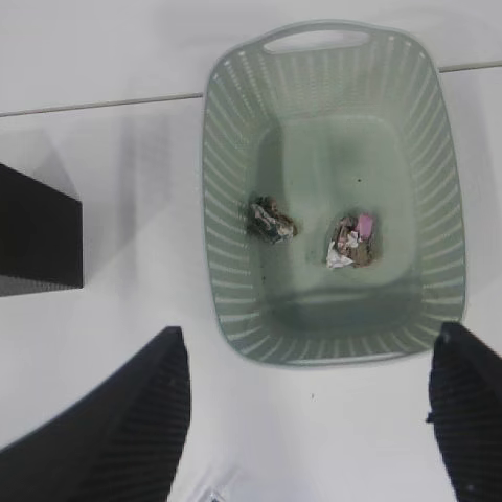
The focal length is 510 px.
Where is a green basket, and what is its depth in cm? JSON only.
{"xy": [326, 120], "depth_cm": 41.1}
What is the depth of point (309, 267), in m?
0.391
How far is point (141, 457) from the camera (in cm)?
9.0
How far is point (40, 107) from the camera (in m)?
0.437
